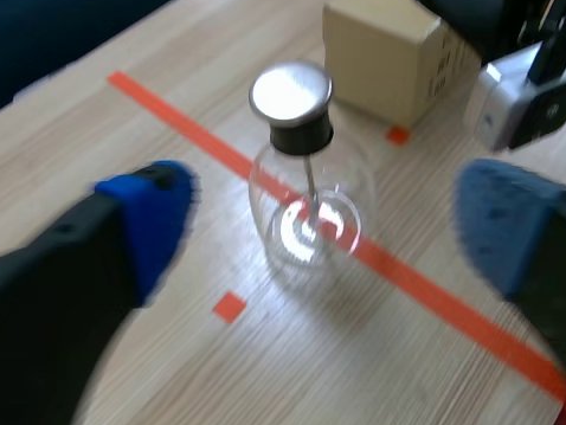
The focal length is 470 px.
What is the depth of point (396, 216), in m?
0.378
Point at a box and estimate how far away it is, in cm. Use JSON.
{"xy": [393, 55], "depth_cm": 38.4}
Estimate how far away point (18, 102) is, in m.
0.527
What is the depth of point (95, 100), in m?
0.511
